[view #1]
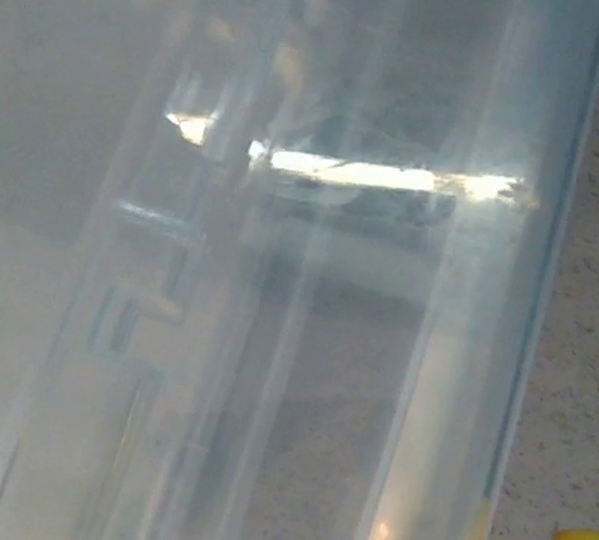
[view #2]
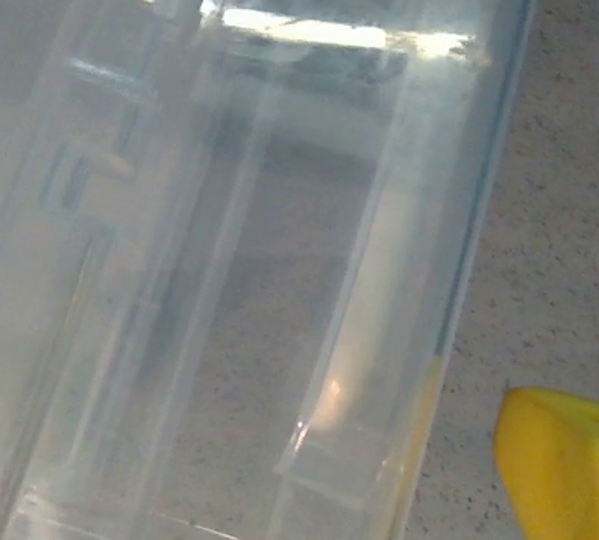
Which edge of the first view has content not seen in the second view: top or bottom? top
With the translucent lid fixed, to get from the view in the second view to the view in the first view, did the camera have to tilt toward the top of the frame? yes
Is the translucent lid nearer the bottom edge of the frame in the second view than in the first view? no
